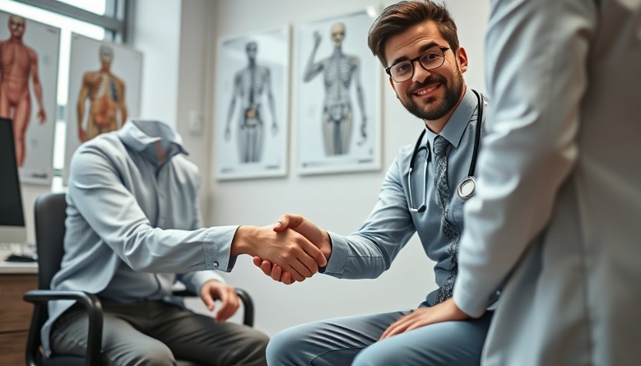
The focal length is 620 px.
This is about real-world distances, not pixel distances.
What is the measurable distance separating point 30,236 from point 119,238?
1.61m

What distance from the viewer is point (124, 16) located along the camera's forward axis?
13.6 feet

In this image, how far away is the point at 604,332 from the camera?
84 cm

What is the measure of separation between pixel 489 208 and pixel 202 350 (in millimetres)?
1475

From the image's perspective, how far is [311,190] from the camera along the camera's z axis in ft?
11.8

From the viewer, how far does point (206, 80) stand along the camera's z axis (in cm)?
408

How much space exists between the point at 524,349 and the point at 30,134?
3.19 m

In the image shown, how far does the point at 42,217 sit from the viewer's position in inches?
85.5

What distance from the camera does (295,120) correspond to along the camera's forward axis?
3.69 metres

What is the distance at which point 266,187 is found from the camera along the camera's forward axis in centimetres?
377

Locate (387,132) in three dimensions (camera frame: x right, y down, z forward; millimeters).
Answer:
(361, -272, 3341)

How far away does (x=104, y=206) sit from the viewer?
2111 millimetres

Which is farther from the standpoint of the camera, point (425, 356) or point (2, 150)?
point (2, 150)

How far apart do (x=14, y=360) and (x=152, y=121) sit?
1.05m

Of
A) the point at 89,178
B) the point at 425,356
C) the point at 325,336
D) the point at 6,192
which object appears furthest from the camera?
the point at 6,192

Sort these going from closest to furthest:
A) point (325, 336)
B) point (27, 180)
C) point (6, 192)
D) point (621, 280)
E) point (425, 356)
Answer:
point (621, 280) < point (425, 356) < point (325, 336) < point (6, 192) < point (27, 180)

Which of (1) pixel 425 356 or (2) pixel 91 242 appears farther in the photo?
(2) pixel 91 242

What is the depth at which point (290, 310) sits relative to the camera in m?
3.59

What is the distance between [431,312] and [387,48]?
2.69 feet

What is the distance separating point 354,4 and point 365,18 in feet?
0.47

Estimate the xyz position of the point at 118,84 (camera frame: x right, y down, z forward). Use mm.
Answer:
(-1271, -620, 3902)

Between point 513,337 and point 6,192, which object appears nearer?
point 513,337

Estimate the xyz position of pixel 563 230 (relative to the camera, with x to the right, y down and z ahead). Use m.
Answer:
(0.35, 0.07, 0.88)
